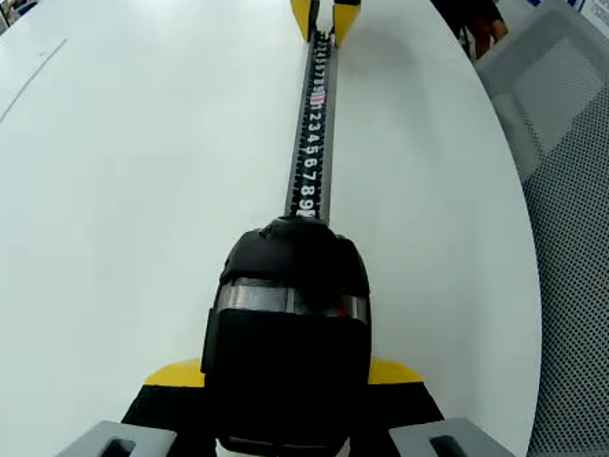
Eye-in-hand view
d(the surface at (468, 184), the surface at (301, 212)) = 13 cm
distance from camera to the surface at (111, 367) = 12 cm
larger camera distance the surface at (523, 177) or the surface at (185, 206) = the surface at (523, 177)
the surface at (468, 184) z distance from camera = 19 cm
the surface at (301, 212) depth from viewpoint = 17 cm
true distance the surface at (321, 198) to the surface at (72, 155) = 21 cm
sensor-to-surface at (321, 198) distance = 17 cm
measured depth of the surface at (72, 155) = 18 cm
